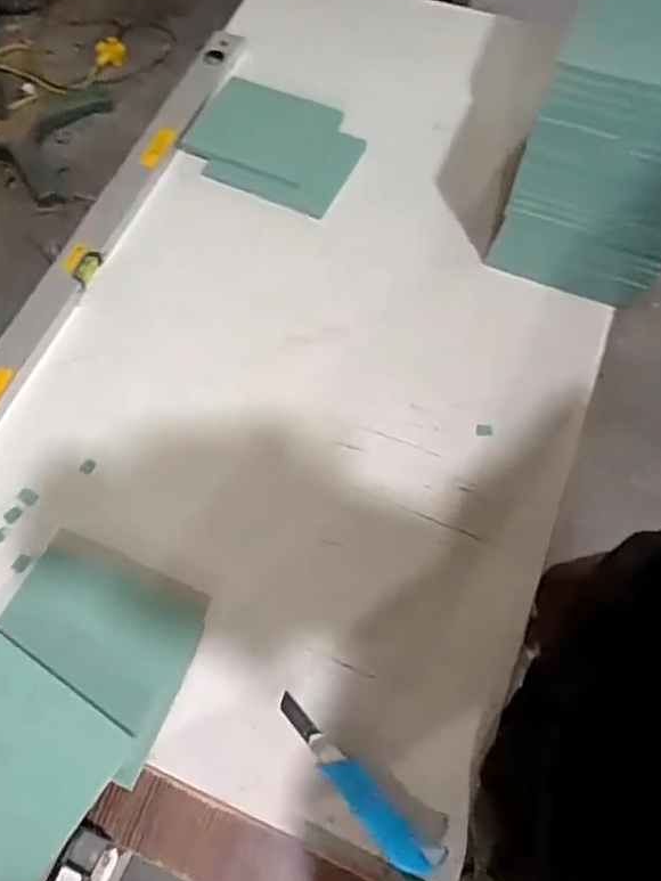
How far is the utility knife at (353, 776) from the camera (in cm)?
66.9
